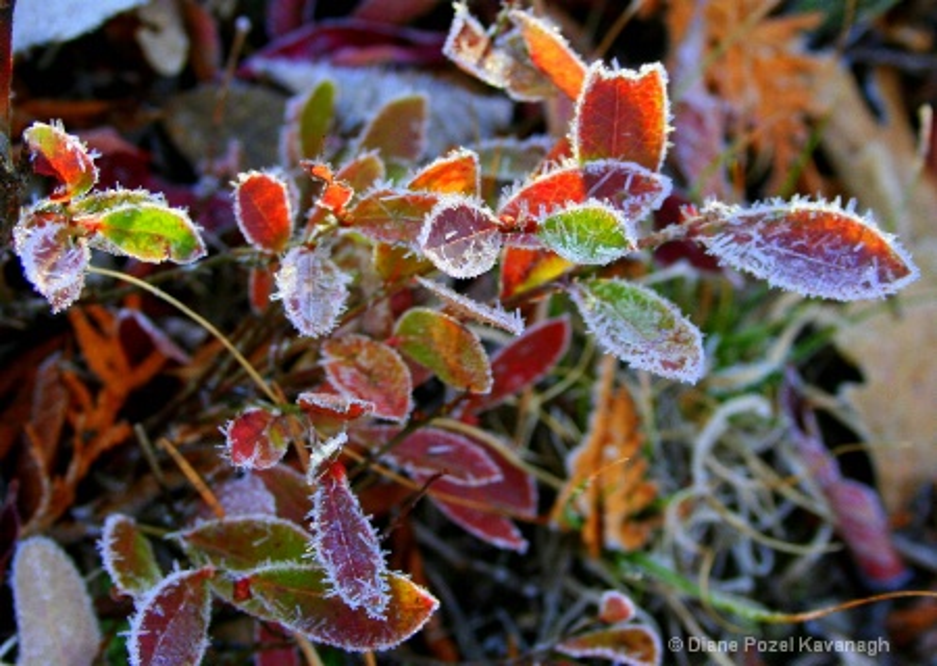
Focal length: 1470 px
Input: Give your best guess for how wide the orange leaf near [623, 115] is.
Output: 1.2 centimeters
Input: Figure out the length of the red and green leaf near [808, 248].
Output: 2.7 centimeters
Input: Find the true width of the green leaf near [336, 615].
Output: 0.9 centimeters
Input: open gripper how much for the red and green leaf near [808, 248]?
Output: 1.1 centimeters
